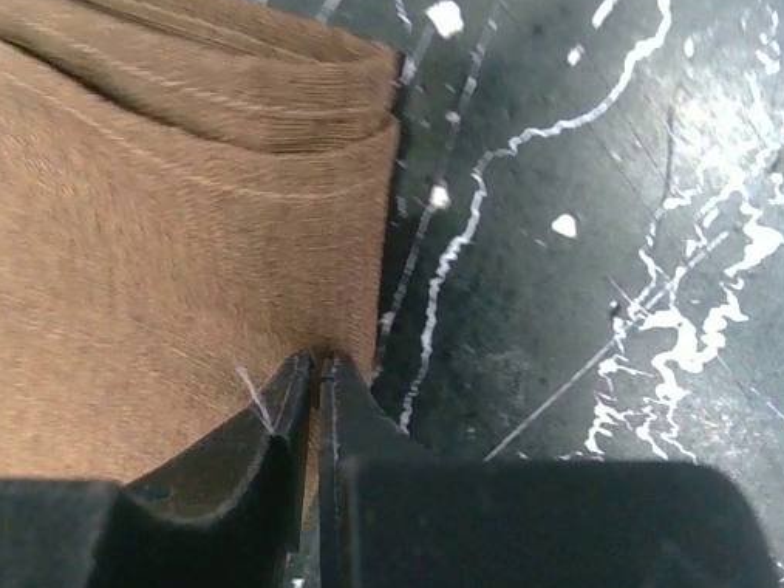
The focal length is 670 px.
- How should I move, left or right, to get my gripper in line with the cloth at (44, 155)? Tell me briefly.
- Should be left.
- The cloth at (44, 155): how far in front of the fingers, along the direction the hand points? No need to be exact. Tell me briefly.
- About 2 in.
